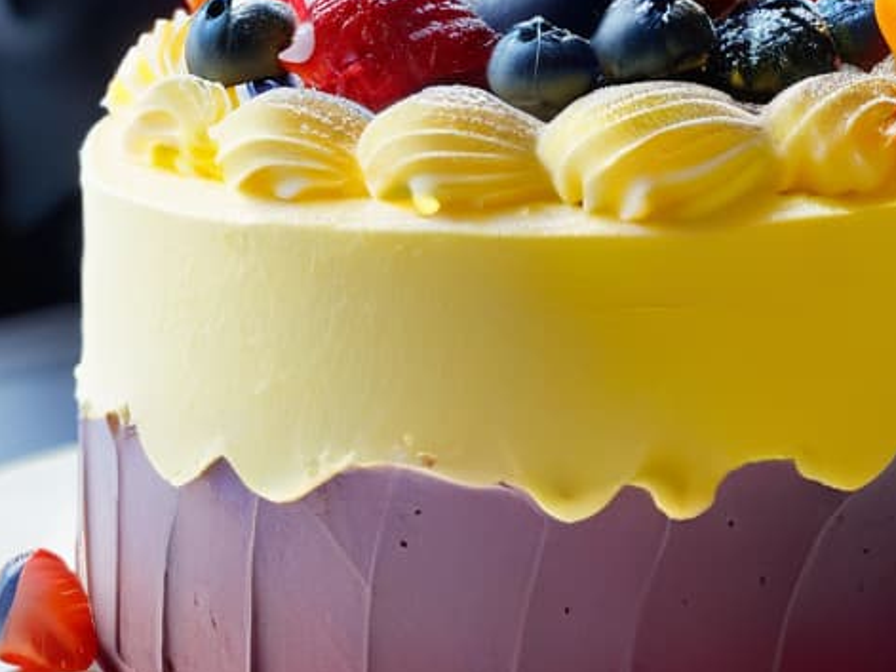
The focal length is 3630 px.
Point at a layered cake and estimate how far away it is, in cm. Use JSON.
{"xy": [577, 334], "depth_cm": 46.1}
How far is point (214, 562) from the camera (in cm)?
48.9
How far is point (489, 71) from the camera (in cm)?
48.2
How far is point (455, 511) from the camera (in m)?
0.468
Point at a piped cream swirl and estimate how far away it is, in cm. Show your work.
Location: (659, 153)
Endpoints: (537, 149), (773, 155)
Size in pixels = √((773 - 537)² + (155 - 149)²) = 236 px
Physical size ≈ 3.0 cm
Distance from the camera = focal length · physical size / size in pixels = 3630 · 3.0 / 236 = 46.1 cm
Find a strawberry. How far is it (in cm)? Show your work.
Location: (383, 27)
Endpoints: (290, 0), (489, 54)
Size in pixels = √((489 - 290)² + (54 - 0)²) = 206 px
Physical size ≈ 2.7 cm
Distance from the camera = focal length · physical size / size in pixels = 3630 · 2.7 / 206 = 47.6 cm
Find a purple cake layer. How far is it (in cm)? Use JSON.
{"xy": [586, 617], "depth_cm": 47.1}
